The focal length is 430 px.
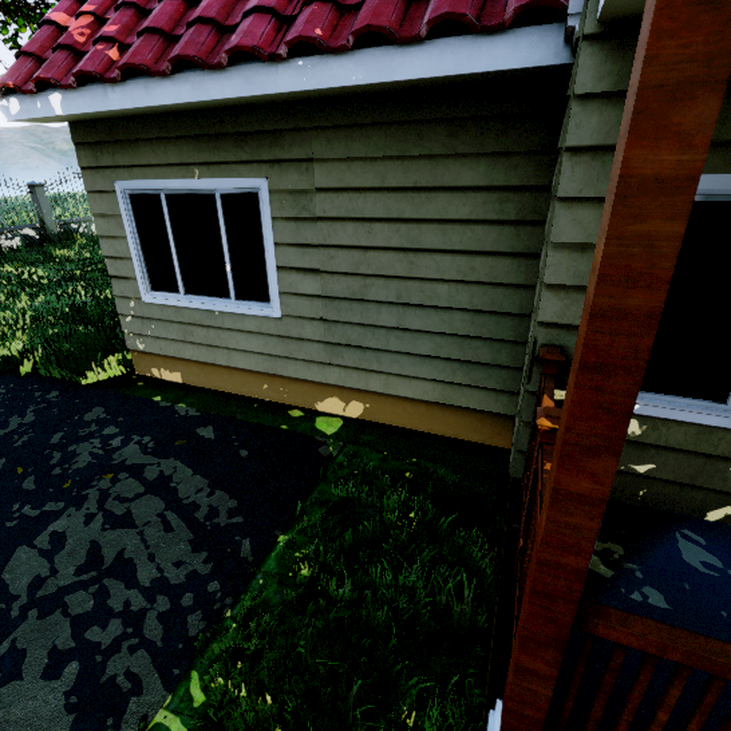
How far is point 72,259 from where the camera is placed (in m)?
11.7

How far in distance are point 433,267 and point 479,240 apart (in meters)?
0.45

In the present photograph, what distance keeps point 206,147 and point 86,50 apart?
1.39 metres

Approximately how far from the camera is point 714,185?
2.21 m

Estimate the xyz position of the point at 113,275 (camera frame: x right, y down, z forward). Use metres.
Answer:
(-3.17, -1.14, 5.24)

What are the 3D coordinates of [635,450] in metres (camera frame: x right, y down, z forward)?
(1.78, 0.56, 2.92)

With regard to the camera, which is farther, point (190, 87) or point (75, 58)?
point (75, 58)

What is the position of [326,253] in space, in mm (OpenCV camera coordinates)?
(-386, -1082, 4103)

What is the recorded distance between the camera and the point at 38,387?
214 inches

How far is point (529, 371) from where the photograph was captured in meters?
2.95

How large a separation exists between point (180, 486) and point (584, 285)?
353 cm

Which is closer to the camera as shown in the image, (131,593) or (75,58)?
(131,593)

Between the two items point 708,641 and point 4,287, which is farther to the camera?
point 4,287

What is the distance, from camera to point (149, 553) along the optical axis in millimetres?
3131

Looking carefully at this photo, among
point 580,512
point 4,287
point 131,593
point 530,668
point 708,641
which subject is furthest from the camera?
point 4,287

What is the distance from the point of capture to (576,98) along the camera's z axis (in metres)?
2.26

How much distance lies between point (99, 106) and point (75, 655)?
4321 millimetres

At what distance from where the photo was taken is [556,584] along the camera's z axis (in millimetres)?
1287

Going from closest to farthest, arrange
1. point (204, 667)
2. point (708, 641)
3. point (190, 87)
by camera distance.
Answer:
point (708, 641), point (204, 667), point (190, 87)

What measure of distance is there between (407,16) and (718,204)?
7.18ft

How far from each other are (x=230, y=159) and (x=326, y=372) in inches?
91.4

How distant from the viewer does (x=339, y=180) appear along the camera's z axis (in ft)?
12.3

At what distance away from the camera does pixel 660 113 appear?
0.77 metres
